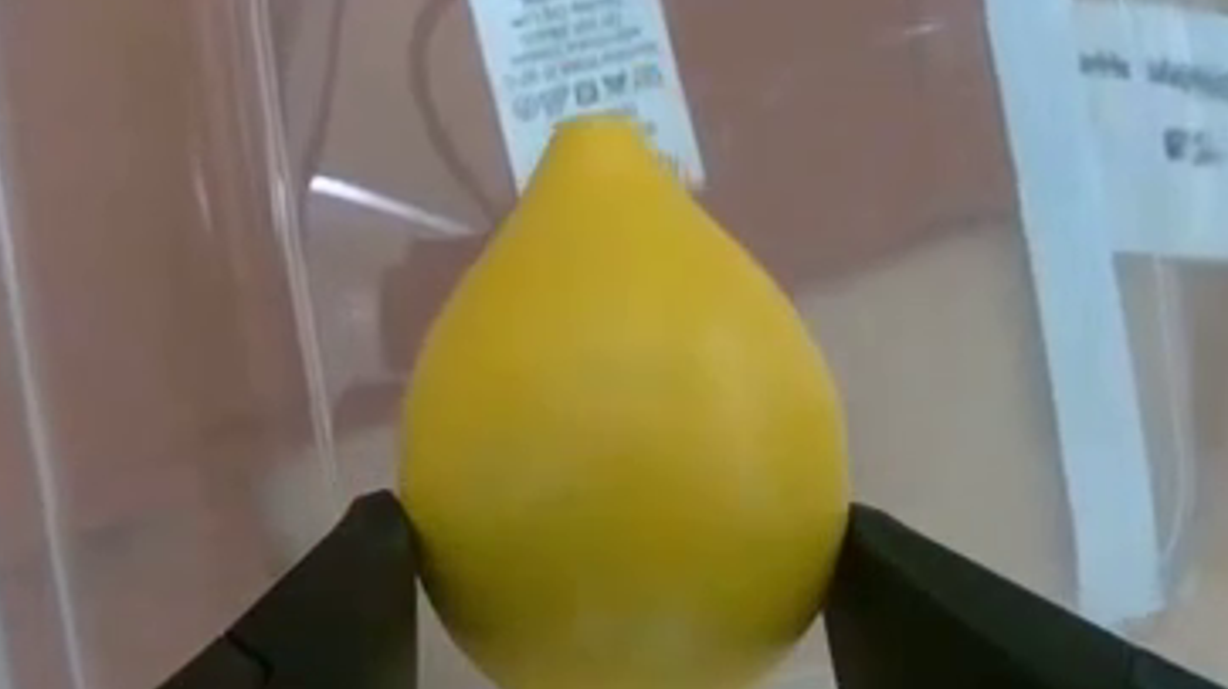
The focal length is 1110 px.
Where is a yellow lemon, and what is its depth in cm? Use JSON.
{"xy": [625, 480], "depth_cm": 9.2}
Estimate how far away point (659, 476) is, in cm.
9.2
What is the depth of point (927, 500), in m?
0.157
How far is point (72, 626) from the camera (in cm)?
14.2
